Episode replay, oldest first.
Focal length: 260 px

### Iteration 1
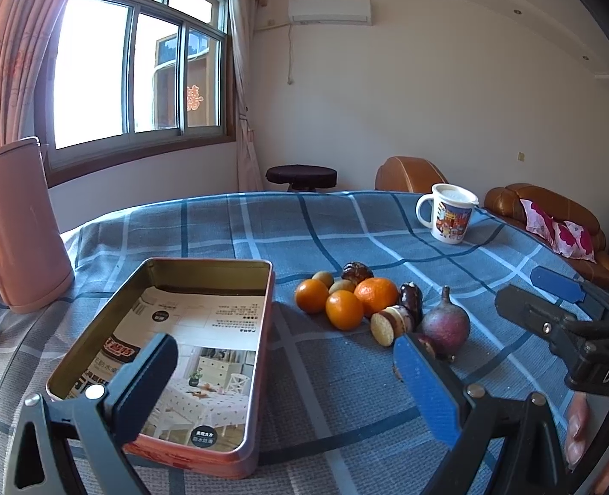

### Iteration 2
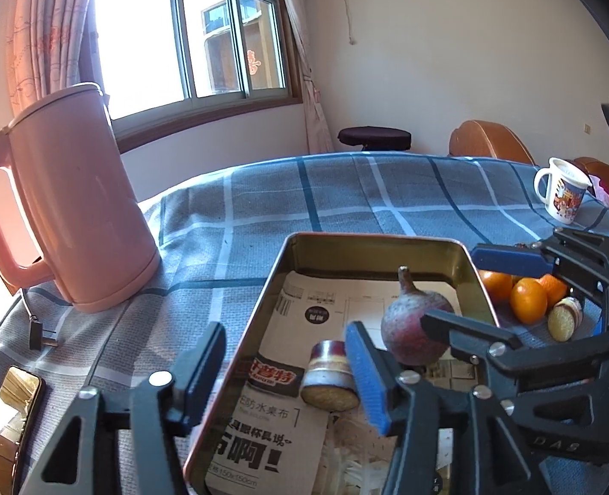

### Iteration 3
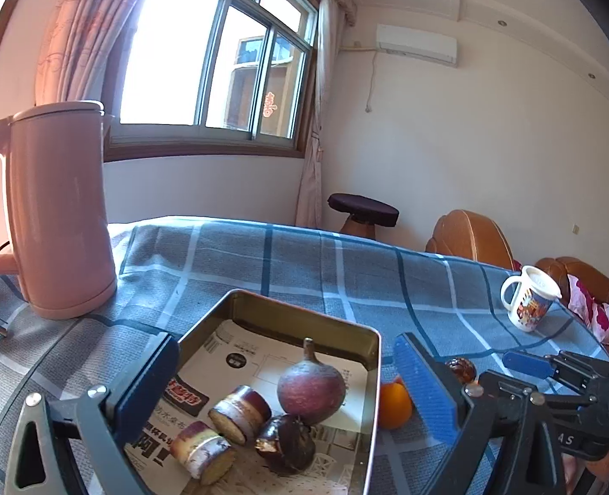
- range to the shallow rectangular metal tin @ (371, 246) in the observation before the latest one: 212 mm.
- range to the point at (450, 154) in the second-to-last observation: 1863 mm.
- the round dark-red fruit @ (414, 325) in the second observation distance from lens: 134 mm.
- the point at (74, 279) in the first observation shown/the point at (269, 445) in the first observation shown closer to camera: The point at (269, 445) in the first observation shown.
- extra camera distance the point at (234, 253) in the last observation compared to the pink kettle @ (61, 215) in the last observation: 167 mm.
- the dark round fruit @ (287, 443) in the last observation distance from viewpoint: 122 mm.
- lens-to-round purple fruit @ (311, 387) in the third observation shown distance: 157 mm.
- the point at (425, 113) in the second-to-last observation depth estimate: 1977 mm.
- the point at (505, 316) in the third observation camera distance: 384 mm.
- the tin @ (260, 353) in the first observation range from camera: 161 mm.
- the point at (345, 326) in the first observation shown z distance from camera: 237 mm.
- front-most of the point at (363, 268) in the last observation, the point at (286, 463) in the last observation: The point at (286, 463) in the last observation.
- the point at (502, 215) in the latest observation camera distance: 1942 mm.
